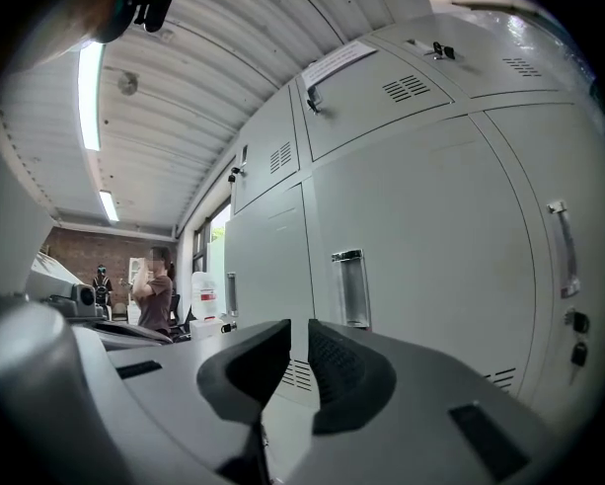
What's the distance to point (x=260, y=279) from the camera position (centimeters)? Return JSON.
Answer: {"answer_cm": 28.9}
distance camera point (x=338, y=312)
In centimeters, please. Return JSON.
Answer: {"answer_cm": 18.8}
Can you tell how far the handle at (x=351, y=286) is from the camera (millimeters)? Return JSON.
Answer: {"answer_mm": 183}
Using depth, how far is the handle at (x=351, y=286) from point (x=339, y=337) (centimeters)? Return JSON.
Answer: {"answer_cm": 11.5}
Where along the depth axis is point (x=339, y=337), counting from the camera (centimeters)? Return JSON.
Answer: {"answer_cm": 7.6}
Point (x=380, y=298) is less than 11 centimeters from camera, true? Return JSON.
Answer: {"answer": false}
